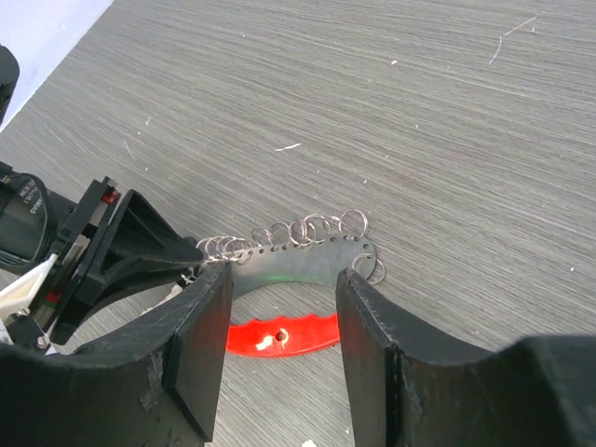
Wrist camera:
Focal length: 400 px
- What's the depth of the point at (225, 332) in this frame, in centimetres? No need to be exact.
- About 14 cm.
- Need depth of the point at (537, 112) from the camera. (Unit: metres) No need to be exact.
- 0.30 m or so.
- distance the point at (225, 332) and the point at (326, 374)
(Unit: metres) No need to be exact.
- Roughly 0.16 m in a straight line.
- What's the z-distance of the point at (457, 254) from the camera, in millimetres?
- I'd say 280 mm.
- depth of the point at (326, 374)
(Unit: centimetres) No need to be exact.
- Around 28 cm.
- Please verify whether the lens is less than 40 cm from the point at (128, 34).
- Nope
